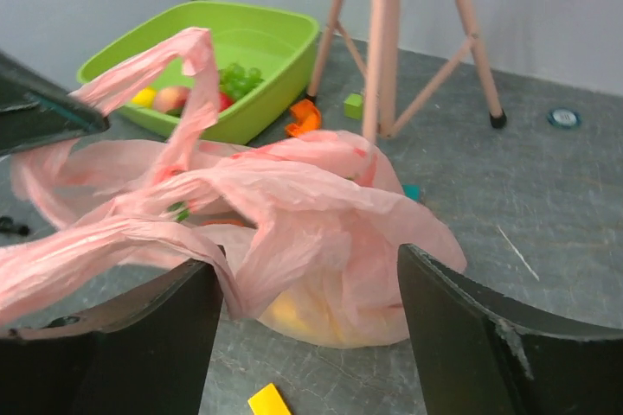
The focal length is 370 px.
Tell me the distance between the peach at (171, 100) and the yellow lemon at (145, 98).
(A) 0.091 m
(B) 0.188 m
A
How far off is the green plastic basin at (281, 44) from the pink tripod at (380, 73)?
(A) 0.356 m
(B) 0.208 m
A
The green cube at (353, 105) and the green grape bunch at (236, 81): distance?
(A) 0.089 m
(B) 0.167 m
B
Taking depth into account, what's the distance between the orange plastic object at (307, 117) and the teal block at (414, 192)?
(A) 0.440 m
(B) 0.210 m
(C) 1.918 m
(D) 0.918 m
B
